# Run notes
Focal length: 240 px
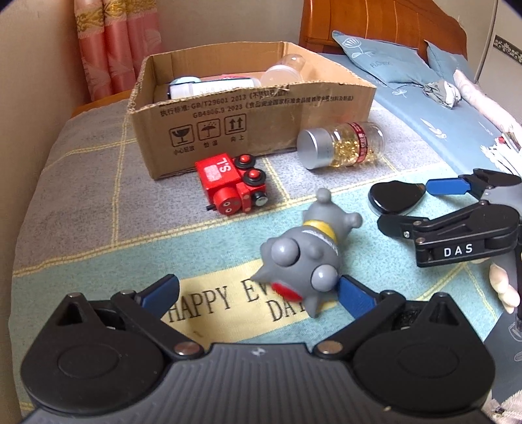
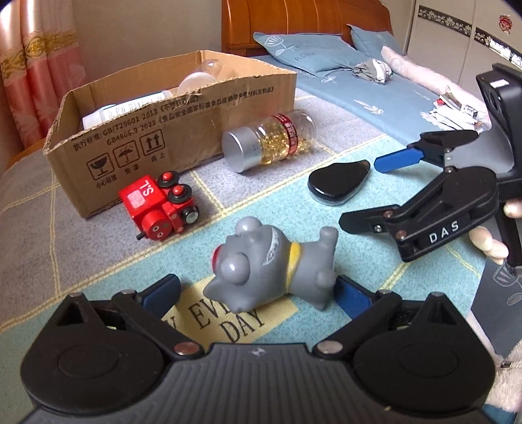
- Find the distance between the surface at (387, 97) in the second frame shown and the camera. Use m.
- The surface at (387, 97) in the second frame shown has a depth from the camera of 0.778 m.
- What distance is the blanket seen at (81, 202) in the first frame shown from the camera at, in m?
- Seen from the camera, the blanket seen at (81, 202) in the first frame shown lies at a depth of 0.197 m.
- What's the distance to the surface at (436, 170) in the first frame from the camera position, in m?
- As far as I can tell, the surface at (436, 170) in the first frame is 0.268 m from the camera.
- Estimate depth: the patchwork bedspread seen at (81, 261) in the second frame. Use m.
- The z-distance from the camera to the patchwork bedspread seen at (81, 261) in the second frame is 0.157 m.
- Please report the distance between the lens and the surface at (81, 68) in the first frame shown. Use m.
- The surface at (81, 68) in the first frame shown appears at a camera distance of 0.391 m.
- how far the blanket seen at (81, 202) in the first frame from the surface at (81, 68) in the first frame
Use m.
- As the crow flies, the blanket seen at (81, 202) in the first frame to the surface at (81, 68) in the first frame is 0.482 m.
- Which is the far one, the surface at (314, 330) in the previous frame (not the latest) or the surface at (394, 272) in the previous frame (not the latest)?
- In terms of distance to the camera, between the surface at (314, 330) in the previous frame (not the latest) and the surface at (394, 272) in the previous frame (not the latest) the larger belongs to the surface at (394, 272) in the previous frame (not the latest).
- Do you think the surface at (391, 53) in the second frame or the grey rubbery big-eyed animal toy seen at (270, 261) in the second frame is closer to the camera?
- Of the surface at (391, 53) in the second frame and the grey rubbery big-eyed animal toy seen at (270, 261) in the second frame, nearest the camera position is the grey rubbery big-eyed animal toy seen at (270, 261) in the second frame.
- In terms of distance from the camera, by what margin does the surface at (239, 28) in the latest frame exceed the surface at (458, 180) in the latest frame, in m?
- The surface at (239, 28) in the latest frame is more remote from the camera than the surface at (458, 180) in the latest frame by 0.796 m.
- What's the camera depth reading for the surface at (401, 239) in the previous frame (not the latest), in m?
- The distance between the lens and the surface at (401, 239) in the previous frame (not the latest) is 0.194 m.
